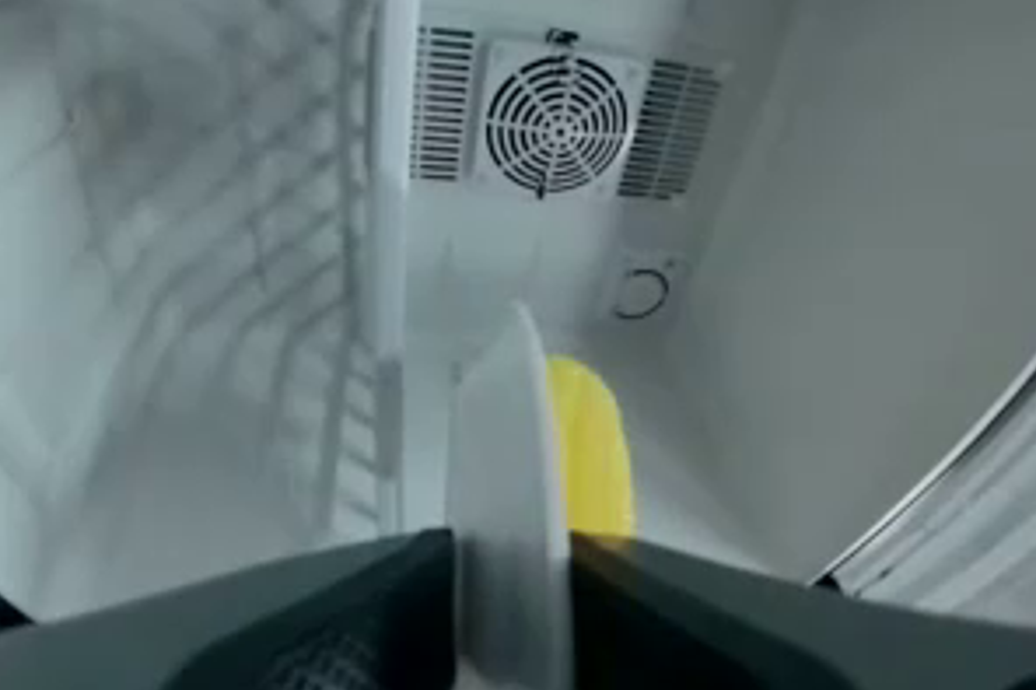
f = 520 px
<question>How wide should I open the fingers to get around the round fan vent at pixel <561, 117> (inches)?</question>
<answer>3.2 inches.</answer>
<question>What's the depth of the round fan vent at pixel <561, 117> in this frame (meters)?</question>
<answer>0.275 meters.</answer>
